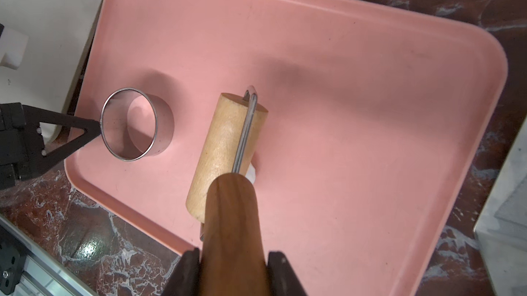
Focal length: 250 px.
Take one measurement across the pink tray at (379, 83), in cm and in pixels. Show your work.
Actual size ≈ 38.0 cm
Opposite edges: (92, 46), (454, 199)
Size in pixels = sqrt((454 - 92)^2 + (199 - 46)^2) = 393 px
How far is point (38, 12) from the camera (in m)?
0.339
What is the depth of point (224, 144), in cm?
17.4
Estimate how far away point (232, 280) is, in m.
0.067
